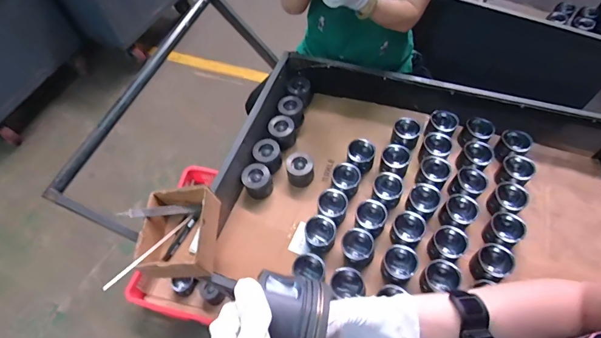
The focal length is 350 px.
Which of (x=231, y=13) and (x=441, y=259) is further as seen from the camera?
(x=231, y=13)

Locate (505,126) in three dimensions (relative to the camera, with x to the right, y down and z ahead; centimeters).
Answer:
(63.0, -13.0, 108.8)

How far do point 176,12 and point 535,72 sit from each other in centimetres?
212.7

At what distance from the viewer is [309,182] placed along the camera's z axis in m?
1.087

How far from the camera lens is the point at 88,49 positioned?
6.648 ft

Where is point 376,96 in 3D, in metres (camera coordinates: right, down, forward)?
(0.258, -0.248, 1.209)

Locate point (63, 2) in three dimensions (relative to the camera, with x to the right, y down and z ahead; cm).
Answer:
(-120.1, -84.4, 179.3)

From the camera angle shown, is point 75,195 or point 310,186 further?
point 75,195

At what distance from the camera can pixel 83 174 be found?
5.435 feet

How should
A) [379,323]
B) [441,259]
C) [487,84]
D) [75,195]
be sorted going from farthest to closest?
1. [75,195]
2. [487,84]
3. [441,259]
4. [379,323]

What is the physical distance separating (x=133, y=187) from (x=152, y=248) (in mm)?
1039

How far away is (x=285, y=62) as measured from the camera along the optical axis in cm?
120.1

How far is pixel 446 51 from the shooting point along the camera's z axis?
137.4cm

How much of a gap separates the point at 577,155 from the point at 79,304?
6.233ft

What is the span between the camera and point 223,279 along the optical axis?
0.836 metres

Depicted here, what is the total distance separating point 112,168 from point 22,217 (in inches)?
18.60

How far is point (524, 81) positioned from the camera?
53.77 inches

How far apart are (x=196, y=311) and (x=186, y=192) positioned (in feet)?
2.420

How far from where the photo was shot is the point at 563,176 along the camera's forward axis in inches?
40.06

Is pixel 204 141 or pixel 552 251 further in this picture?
pixel 204 141

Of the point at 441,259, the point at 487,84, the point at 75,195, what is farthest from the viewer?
the point at 75,195

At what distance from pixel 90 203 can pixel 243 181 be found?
1038 millimetres

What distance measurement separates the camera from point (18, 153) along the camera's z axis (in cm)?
184.9
